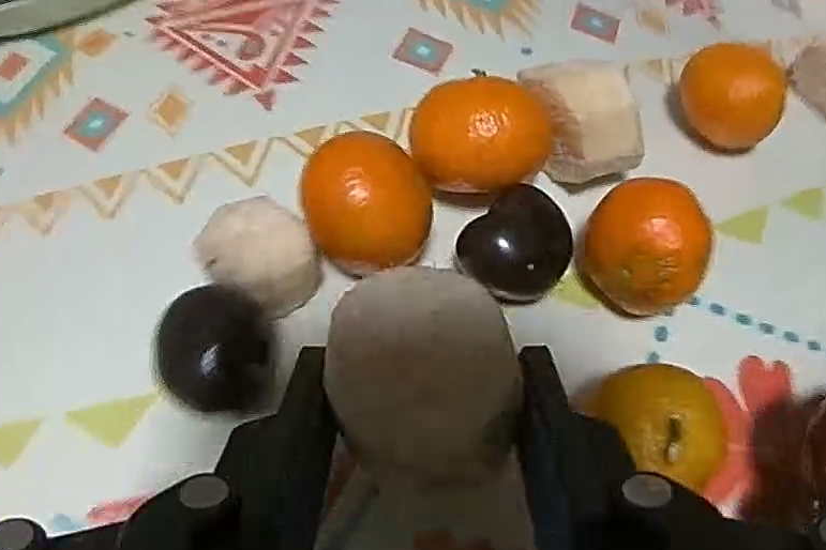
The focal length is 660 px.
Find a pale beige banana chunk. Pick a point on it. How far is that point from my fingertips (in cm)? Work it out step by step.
Where the fingertips would meet: at (423, 364), depth ~ 13.1 cm
Pale beige banana chunk: at (421, 375), depth ~ 9.7 cm
Ahead = object depth - fingertip depth = 9.7 - 13.1 = -3.4 cm
Right of the fingertips ~ 0.0 cm
Down from the fingertips ~ -0.7 cm
Total distance = sqrt(ahead**2 + right**2 + down**2) = sqrt((-3.4)**2 + 0.0**2 + (-0.7)**2) = 3.5 cm
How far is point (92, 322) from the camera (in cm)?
15.2
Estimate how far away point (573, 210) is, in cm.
18.6
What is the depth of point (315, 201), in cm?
14.8
